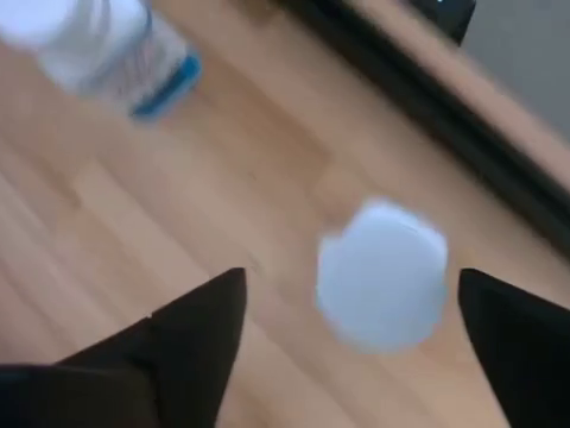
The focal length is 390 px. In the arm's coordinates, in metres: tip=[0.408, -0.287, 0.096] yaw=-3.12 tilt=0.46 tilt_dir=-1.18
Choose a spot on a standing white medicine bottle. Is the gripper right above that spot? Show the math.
Standing white medicine bottle: pixel (382, 276)
Spot straight below the gripper: (359, 278)
Gap right in the picture ≈ 0.007 m
Gap up in the picture ≈ 0.001 m
Picture right, in the arm's axes = (cos(yaw), sin(yaw)) = (cos(-3.12), sin(-3.12)) = (-1.000, -0.022)
Picture up, in the arm's axes = (-sin(yaw), cos(yaw)) = (0.022, -1.000)
Move = gap right * picture right + gap up * picture up = 0.007 * (-1.000, -0.022) + 0.001 * (0.022, -1.000) = (-0.007, -0.001) m
Goal = tip + move = (0.408, -0.287) + (-0.007, -0.001) = (0.401, -0.288) m
Length of the move = sqrt((-0.007)^2 + (-0.001)^2) = 0.007 m
Lined up (within 0.02 m)? 0.007 < 0.02, so yes
